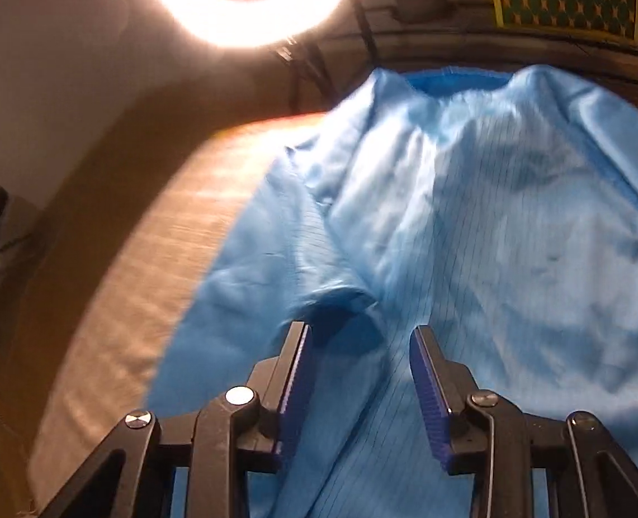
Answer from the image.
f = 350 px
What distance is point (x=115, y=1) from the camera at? That's 147.7 centimetres.
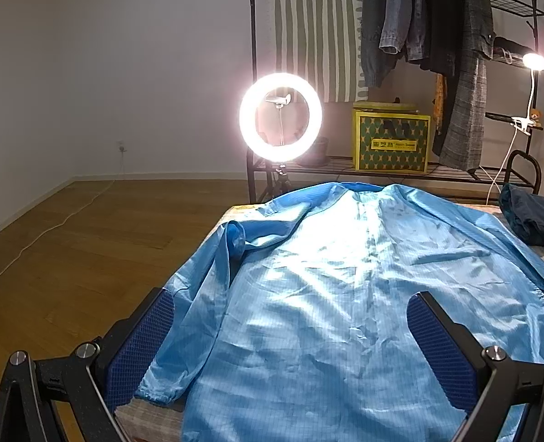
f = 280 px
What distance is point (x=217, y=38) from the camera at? That's 147.8 centimetres.
